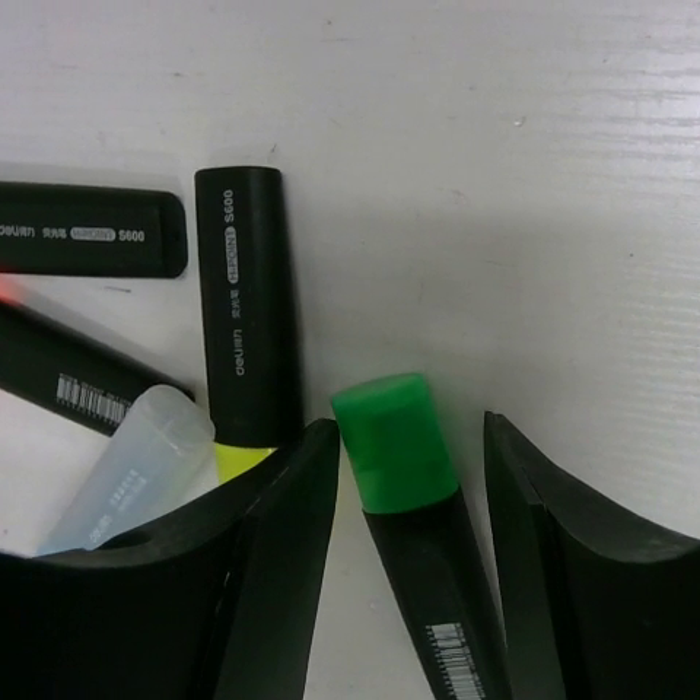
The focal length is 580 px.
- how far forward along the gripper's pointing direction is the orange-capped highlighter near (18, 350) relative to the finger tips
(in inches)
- 1.2 in in the pointing direction.
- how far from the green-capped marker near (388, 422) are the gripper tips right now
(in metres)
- Approximately 0.010 m.
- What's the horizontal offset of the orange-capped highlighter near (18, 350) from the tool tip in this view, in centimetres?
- 11.8 cm to the left, approximately.
